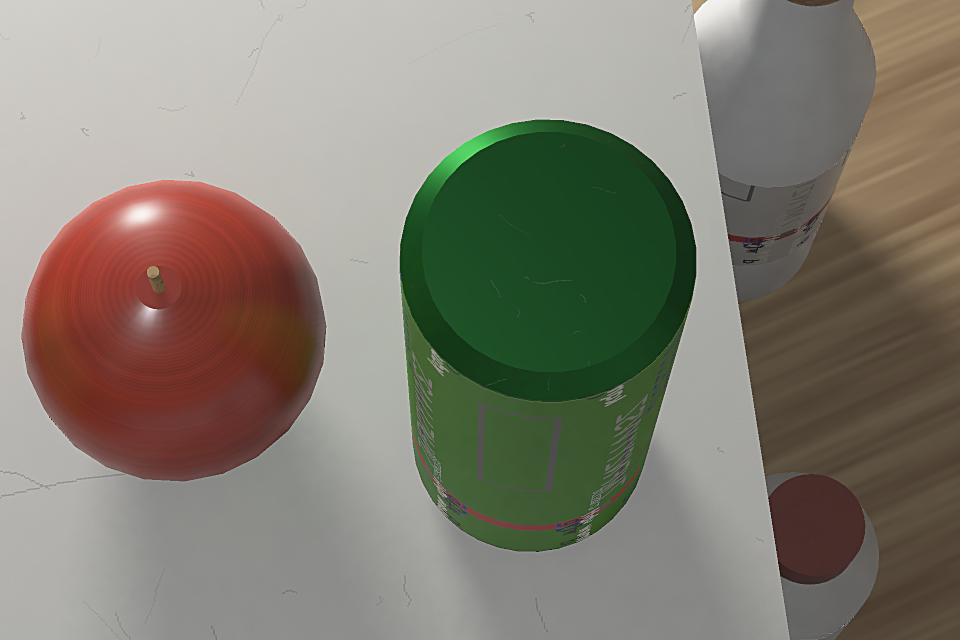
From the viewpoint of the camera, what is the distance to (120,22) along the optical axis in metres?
0.59

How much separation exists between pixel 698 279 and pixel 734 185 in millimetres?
189

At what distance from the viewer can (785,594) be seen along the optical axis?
2.380 feet

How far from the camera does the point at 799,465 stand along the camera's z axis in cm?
84.6

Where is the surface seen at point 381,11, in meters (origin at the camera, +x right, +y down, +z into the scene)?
(-0.024, -0.075, 0.594)

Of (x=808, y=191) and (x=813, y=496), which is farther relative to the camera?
(x=808, y=191)

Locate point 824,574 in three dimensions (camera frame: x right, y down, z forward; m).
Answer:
(0.099, 0.073, 0.705)

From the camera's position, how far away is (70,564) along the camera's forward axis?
0.55 m

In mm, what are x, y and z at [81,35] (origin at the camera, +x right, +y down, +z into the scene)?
(-96, -68, 591)

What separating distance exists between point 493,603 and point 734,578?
0.06 meters

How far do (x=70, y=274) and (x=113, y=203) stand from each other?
20mm

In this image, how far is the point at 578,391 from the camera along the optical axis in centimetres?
42.9

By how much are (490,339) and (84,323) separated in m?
0.12

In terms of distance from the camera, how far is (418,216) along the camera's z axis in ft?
1.44

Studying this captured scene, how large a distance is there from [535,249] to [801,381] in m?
0.43

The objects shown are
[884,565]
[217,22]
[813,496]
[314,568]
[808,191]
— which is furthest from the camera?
[884,565]

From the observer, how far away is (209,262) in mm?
512

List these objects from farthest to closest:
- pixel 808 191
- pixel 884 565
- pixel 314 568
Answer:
pixel 884 565, pixel 808 191, pixel 314 568

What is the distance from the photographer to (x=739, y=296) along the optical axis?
33.79 inches

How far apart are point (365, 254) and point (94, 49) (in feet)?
0.28

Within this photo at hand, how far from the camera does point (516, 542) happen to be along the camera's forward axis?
1.775 feet

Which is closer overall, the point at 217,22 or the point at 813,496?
the point at 217,22
